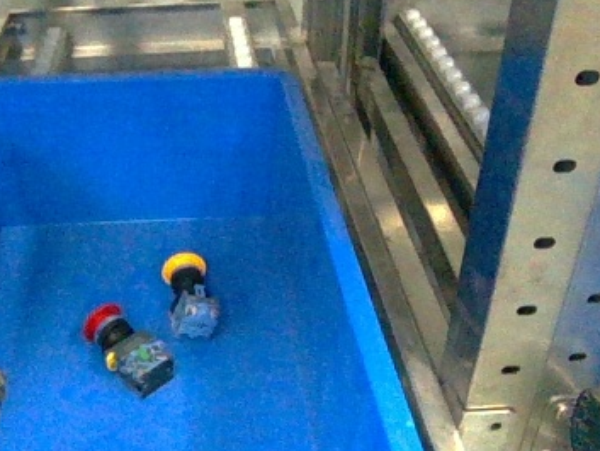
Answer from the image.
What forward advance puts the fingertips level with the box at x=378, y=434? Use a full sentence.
Only counting the approach direction, the box is forward of the fingertip plane by 17.1cm.

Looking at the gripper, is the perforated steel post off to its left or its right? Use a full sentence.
Relative to the gripper, the perforated steel post is on the right.

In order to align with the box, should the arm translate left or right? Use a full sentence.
Relative to the end effector, the box falls on the right.

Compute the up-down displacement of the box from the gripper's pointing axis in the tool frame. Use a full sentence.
According to the wrist camera, the box sits relative to the claw's center line at 17.7cm down.

